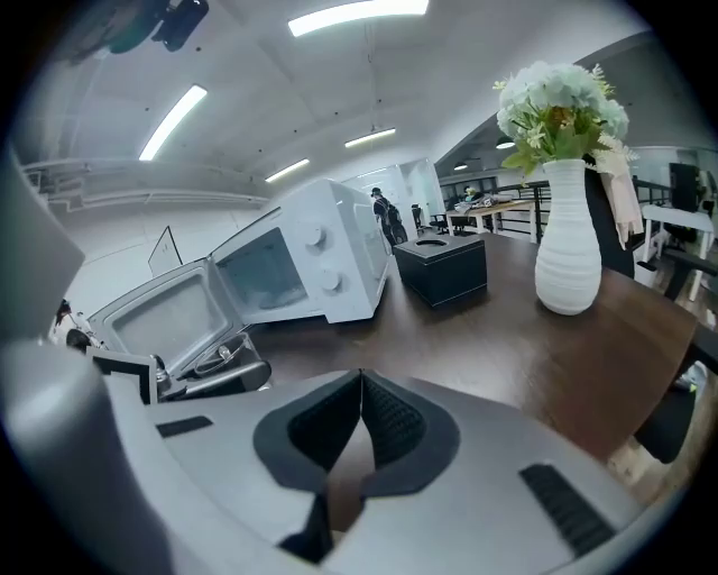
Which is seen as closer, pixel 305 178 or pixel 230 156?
pixel 230 156

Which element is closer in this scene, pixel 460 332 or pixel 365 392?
pixel 365 392

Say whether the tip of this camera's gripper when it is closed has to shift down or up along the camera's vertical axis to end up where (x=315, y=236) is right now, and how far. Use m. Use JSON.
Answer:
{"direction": "up", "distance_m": 0.129}

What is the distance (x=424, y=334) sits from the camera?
241 mm

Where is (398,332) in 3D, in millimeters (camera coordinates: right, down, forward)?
(56, 73, 262)

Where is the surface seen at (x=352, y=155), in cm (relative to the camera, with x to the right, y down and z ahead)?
(-30.8, -369.6, 403.9)

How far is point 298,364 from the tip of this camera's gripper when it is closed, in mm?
199

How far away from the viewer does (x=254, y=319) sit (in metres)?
0.44

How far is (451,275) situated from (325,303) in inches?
9.03

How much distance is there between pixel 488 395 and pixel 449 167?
6005 mm

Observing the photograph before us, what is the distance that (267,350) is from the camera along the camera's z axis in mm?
322

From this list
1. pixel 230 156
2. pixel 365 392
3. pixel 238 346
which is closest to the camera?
pixel 365 392

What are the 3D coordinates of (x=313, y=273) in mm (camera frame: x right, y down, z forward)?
(-88, -24, 288)

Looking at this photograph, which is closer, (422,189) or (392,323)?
(392,323)

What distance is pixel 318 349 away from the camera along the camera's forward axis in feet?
0.93

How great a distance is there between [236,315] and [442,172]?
233.34 inches

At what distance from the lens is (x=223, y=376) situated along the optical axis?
0.13 m

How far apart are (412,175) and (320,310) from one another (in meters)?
5.34

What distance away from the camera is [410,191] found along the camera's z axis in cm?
446.6

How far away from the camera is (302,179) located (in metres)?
4.33

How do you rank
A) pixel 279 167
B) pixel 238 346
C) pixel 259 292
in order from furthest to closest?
pixel 279 167 > pixel 259 292 > pixel 238 346

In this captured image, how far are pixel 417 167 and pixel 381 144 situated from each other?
1219 mm

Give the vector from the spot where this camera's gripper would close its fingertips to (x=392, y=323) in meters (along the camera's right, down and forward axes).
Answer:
(0.057, 0.011, 0.185)

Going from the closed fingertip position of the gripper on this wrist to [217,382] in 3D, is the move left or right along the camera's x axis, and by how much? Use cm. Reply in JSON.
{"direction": "left", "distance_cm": 13.1}

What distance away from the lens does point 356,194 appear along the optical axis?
12.91 inches

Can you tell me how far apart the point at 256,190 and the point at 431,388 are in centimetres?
595.4

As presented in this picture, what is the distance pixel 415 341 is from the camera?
23.3 centimetres
